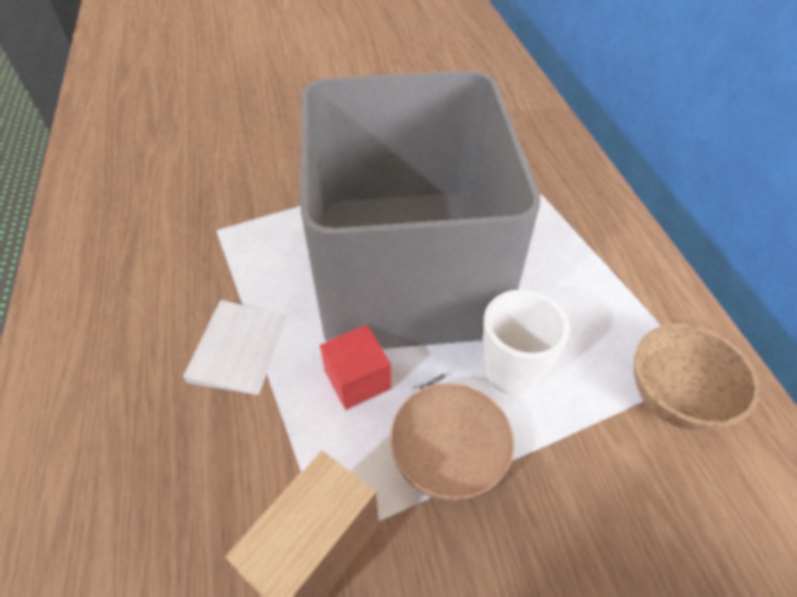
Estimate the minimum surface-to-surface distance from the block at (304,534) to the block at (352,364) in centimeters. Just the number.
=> 7
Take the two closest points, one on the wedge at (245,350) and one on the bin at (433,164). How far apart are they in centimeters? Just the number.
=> 3
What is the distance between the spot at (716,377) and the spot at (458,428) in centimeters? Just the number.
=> 23
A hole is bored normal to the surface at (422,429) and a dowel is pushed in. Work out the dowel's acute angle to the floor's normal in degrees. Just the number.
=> 1
